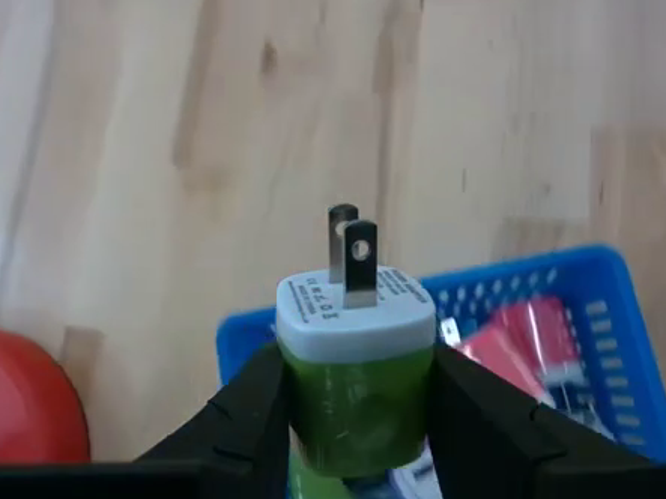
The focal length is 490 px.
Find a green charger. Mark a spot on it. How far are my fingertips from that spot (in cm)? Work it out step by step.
Where the fingertips would meet: pixel (362, 360), depth ~ 11.0 cm
Green charger: pixel (354, 308), depth ~ 8.8 cm
Forward = object depth - fingertip depth = 8.8 - 11.0 = -2.2 cm
Right of the fingertips ~ -0.3 cm
Down from the fingertips ~ -1.3 cm
Total distance = sqrt(forward**2 + right**2 + down**2) = sqrt((-2.2)**2 + (-0.3)**2 + (-1.3)**2) = 2.6 cm
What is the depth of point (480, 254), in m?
0.233
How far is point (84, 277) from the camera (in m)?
0.268
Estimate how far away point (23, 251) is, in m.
0.278
